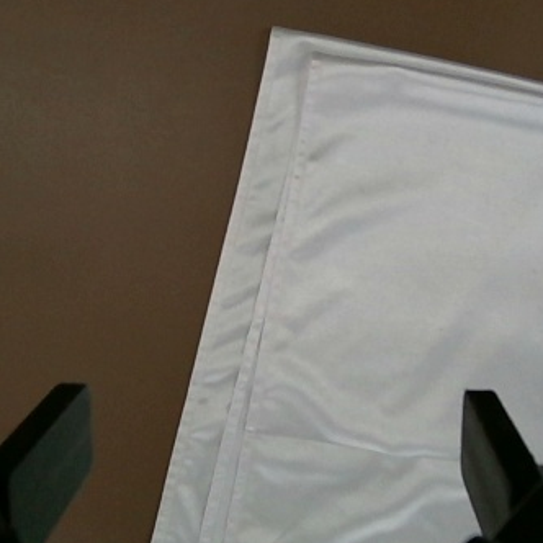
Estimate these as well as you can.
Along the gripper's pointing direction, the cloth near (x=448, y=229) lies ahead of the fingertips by 42.4 centimeters.
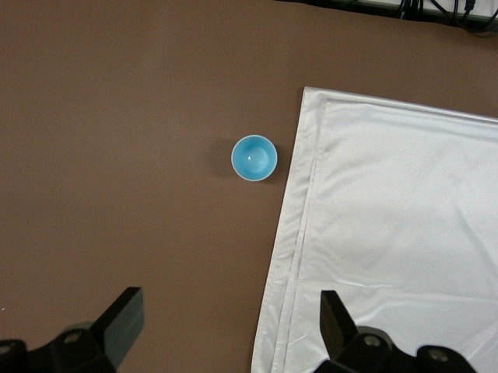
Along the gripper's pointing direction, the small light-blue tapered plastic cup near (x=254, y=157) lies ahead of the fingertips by 42.7 centimeters.
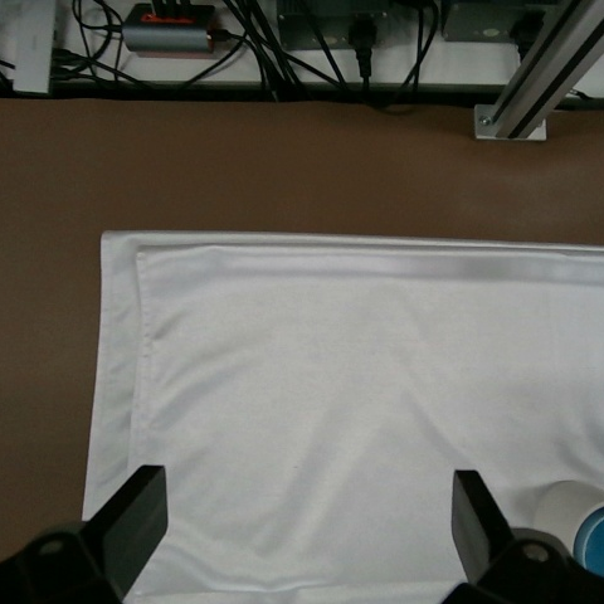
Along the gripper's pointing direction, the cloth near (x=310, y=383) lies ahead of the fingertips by 34.2 centimeters.
